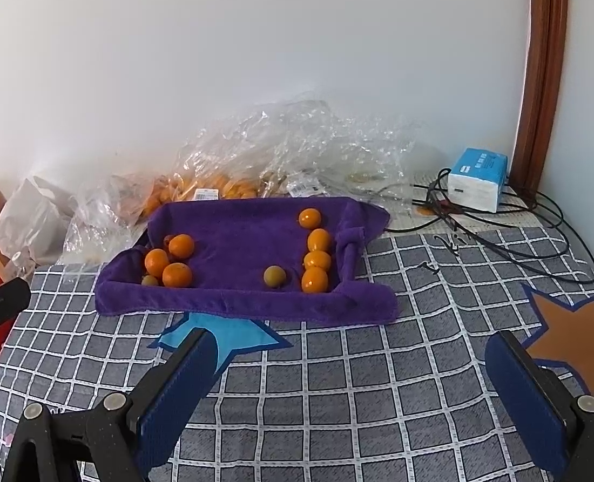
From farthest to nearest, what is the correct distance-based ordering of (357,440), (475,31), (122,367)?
(475,31) > (122,367) > (357,440)

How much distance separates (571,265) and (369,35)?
0.507 metres

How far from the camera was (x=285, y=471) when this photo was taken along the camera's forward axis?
0.770 feet

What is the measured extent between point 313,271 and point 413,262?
135mm

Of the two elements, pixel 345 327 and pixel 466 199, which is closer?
pixel 345 327

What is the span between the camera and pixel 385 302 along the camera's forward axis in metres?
0.346

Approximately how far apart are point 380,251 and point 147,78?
0.550 m

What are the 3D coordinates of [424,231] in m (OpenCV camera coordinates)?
(0.190, -0.015, 0.475)

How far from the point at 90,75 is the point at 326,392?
730mm

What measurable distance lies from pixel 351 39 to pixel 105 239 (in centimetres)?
55.6

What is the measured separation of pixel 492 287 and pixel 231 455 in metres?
0.351

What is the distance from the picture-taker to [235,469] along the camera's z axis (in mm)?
241

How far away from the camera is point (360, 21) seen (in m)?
0.481

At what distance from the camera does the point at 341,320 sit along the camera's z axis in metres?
0.357

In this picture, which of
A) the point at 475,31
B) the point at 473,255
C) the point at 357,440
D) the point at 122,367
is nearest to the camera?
the point at 357,440

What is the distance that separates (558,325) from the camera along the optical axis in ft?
0.951

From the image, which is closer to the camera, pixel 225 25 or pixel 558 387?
pixel 558 387

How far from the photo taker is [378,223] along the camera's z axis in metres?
0.493

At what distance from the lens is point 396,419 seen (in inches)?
10.21

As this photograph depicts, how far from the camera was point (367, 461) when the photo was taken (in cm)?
23.2

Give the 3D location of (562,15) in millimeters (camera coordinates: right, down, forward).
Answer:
(444, -407, 340)

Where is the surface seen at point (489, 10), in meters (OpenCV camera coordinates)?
(0.333, -0.432, 0.426)
